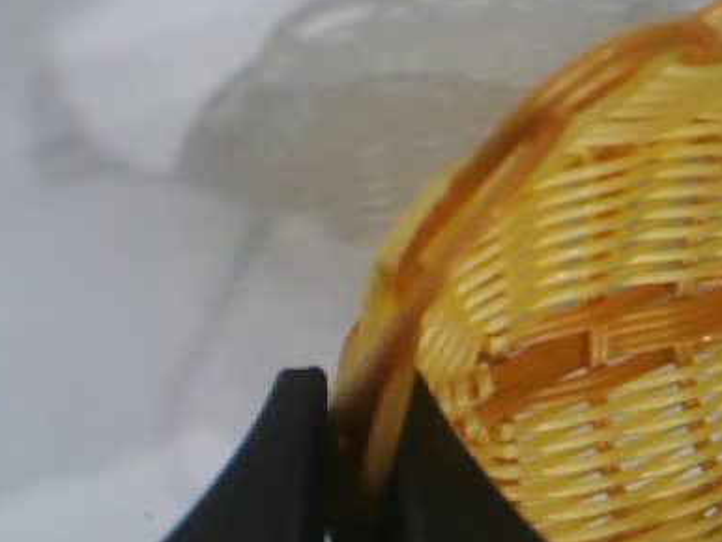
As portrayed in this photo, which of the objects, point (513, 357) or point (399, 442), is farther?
point (513, 357)

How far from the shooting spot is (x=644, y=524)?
0.195m

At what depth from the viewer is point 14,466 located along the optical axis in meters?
0.210

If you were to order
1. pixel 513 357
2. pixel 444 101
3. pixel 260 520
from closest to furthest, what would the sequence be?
1. pixel 260 520
2. pixel 513 357
3. pixel 444 101

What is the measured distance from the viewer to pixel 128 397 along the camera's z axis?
213 mm

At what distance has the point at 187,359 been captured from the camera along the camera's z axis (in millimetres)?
214

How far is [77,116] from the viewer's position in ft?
0.638

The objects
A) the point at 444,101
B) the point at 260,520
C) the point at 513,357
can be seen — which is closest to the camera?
the point at 260,520

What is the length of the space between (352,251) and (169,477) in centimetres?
6.6

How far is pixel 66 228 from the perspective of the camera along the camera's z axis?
0.655 feet

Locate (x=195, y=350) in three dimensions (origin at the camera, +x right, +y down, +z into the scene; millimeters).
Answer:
(-37, 17, 214)

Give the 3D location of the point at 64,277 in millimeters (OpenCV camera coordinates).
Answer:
(-62, 1, 202)

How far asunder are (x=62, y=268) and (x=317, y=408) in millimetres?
112

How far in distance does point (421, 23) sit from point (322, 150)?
0.115ft

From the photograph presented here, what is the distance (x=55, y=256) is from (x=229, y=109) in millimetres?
47

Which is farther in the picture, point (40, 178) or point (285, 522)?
point (40, 178)

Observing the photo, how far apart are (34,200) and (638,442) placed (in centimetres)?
13.2

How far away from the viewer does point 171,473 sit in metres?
0.220

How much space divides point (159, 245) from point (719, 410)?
122 millimetres

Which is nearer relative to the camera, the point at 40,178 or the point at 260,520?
the point at 260,520

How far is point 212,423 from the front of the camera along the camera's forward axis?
0.220 meters

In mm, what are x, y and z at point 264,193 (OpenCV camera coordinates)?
(-21, -17, 209)

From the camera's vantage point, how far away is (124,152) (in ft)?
0.652
